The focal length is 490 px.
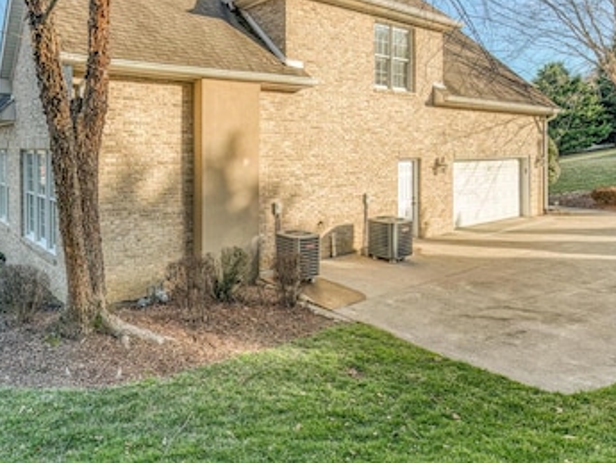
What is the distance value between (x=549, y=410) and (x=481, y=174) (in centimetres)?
1226

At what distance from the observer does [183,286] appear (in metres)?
7.67

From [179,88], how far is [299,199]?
366cm

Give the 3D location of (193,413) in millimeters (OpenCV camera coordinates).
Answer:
(-1084, 1665, 4601)

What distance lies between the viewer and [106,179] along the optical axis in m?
7.57

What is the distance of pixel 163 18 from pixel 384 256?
7081 millimetres

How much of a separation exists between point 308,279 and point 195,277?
2.66 meters

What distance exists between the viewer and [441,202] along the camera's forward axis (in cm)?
1489

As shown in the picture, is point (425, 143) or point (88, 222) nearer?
point (88, 222)

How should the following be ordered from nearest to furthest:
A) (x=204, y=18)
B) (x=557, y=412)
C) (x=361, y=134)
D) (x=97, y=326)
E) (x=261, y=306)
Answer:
(x=557, y=412) → (x=97, y=326) → (x=261, y=306) → (x=204, y=18) → (x=361, y=134)

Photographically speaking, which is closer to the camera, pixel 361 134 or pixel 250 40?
pixel 250 40

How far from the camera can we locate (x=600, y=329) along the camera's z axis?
311 inches

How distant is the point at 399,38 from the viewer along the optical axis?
42.7 feet

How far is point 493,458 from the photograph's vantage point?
432 cm

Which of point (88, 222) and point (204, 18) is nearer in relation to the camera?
point (88, 222)

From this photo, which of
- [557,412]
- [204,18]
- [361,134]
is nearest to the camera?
[557,412]

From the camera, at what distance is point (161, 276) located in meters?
8.50

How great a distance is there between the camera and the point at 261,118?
32.0 ft

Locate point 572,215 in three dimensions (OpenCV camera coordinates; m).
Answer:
(8.84, -0.70, 18.93)

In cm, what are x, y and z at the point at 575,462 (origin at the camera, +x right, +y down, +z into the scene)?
(193, 168, 433)

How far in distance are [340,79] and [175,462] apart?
30.6 feet

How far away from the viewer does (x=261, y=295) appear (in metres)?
8.65

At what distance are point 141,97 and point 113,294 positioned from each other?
3.38m
